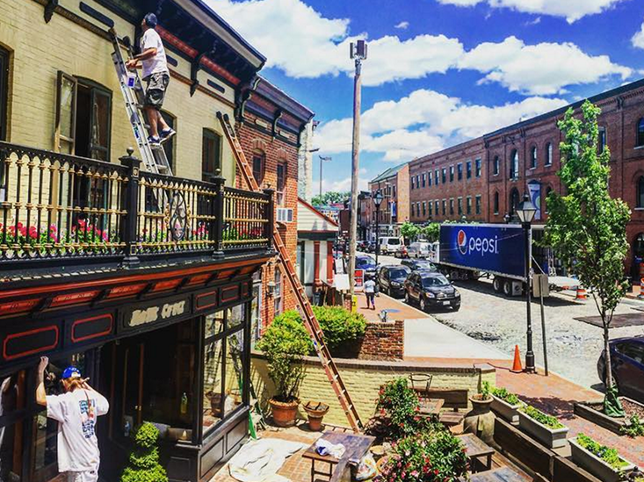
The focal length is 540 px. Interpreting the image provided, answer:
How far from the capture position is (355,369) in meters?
12.6

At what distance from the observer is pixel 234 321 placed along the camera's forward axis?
1093cm

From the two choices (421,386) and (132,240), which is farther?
(421,386)

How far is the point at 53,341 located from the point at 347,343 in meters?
10.0

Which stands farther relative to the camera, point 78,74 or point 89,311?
point 78,74

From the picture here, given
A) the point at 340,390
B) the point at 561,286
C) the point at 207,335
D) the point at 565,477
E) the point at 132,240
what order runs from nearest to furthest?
the point at 132,240
the point at 565,477
the point at 207,335
the point at 340,390
the point at 561,286

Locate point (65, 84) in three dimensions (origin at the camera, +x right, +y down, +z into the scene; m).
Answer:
(-3.70, -2.26, 7.69)

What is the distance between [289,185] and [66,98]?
9688 mm

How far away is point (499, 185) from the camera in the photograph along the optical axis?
51291 mm

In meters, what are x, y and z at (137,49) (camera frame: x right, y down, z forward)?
(-3.15, -3.28, 9.08)

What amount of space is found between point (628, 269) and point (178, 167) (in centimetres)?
3322

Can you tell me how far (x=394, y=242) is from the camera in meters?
66.4

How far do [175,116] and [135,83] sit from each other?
75.9 inches

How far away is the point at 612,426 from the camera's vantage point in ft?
37.7

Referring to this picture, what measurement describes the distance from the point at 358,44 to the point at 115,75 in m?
13.0

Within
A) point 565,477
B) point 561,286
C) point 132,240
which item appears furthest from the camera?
point 561,286

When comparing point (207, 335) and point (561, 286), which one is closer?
point (207, 335)

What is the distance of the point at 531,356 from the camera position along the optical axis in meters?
15.8

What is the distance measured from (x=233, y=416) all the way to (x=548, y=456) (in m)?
5.46

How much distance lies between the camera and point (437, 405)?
11.9 m

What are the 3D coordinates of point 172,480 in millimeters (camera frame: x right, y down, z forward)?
(-2375, 3796, 8870)

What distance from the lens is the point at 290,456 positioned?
10216mm

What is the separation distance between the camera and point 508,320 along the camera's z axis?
24302 mm
